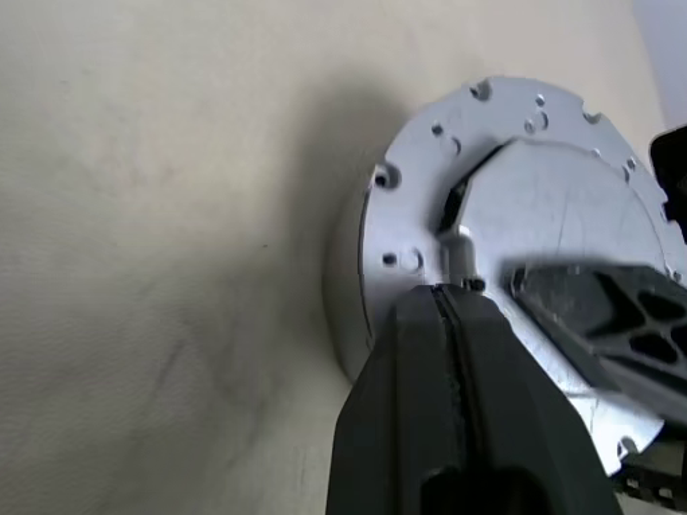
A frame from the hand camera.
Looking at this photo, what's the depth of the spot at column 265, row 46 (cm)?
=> That's 14.7 cm.
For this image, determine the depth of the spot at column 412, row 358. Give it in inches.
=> It's roughly 2.8 in from the lens.
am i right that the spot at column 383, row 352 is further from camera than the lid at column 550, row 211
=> No
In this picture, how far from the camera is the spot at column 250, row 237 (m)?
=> Maybe 0.127 m.
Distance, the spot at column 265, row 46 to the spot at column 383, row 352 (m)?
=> They're about 0.105 m apart.
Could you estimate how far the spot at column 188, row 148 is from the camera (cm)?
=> 12.2 cm from the camera.
